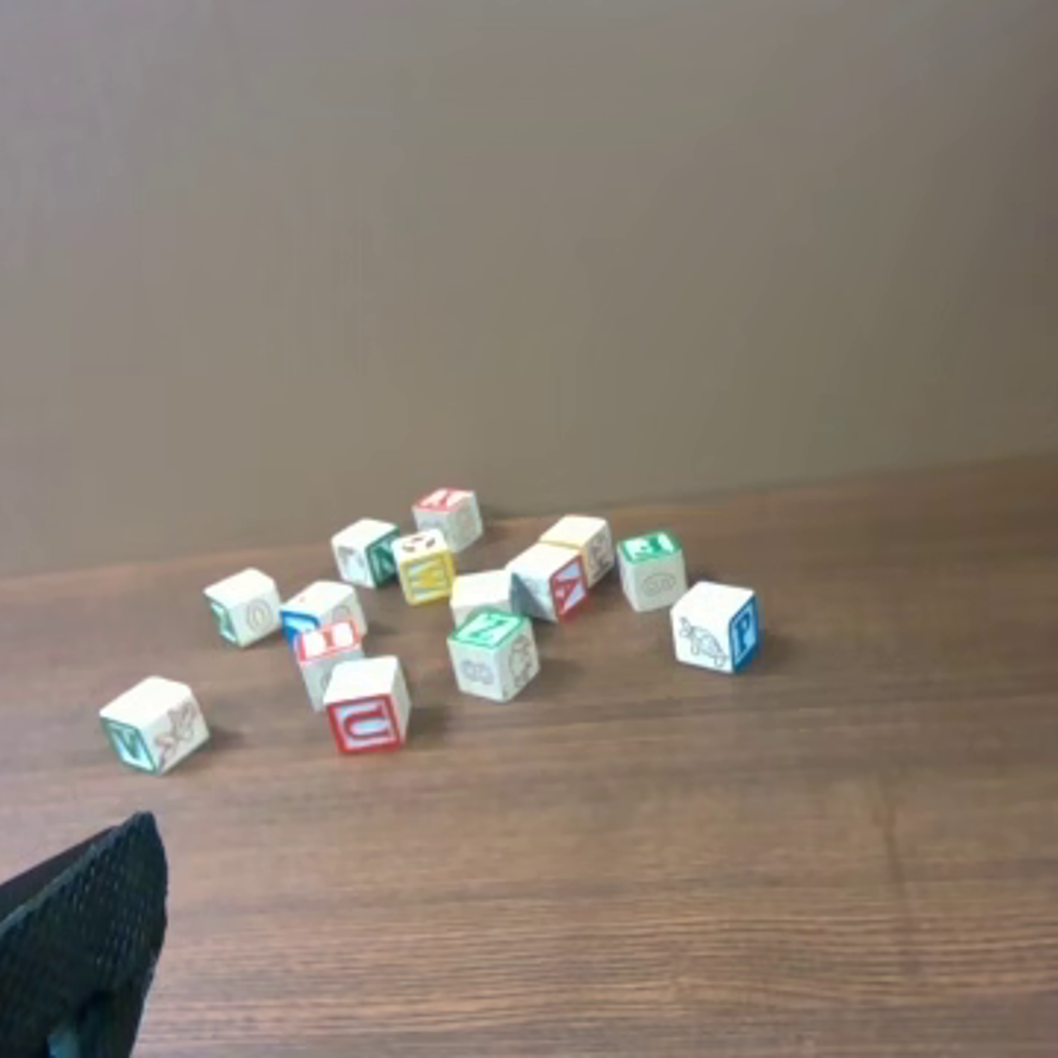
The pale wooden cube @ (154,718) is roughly 4 cm across.
